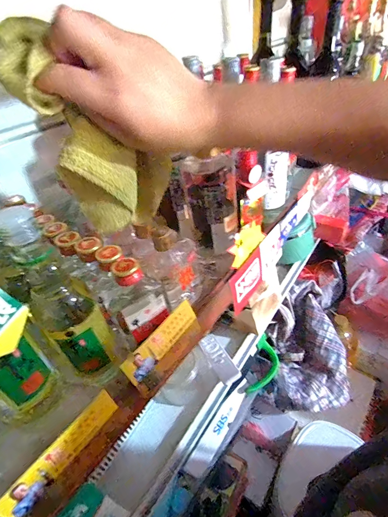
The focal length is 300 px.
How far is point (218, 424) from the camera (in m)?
0.676
